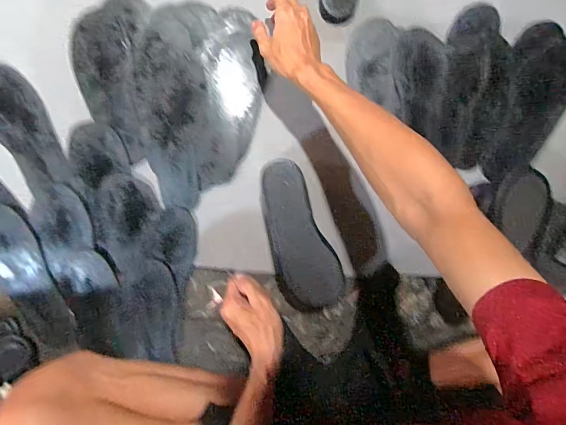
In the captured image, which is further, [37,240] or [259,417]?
[37,240]

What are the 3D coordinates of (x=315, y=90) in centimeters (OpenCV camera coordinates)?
(4.2, -15.9, 48.0)

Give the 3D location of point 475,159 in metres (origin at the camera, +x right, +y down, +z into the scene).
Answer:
(0.356, -0.098, 0.684)

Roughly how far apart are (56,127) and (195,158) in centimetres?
23.6

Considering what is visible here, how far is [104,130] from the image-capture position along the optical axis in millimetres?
623

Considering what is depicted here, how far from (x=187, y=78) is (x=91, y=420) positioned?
509 millimetres

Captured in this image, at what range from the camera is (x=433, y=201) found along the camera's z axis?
0.377m

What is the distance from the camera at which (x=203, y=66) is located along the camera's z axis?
618 mm

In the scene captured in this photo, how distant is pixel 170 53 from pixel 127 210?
0.275 metres

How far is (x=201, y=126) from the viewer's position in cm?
62.8

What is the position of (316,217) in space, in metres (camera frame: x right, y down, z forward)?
(0.058, 0.009, 0.639)

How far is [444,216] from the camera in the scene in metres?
0.368

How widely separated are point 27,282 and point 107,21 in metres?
0.457

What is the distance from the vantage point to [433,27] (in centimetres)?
66.2

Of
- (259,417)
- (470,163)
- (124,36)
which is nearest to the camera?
(259,417)

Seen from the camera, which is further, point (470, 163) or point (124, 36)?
point (470, 163)

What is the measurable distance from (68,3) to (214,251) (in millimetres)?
469

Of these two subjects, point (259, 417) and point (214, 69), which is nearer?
point (259, 417)

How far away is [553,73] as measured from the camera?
672 millimetres

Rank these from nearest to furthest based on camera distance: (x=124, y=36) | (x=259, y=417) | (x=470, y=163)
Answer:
1. (x=259, y=417)
2. (x=124, y=36)
3. (x=470, y=163)

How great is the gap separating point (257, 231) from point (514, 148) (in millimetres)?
491

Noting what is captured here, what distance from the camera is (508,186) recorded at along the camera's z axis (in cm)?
66.6

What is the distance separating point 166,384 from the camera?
0.504 m
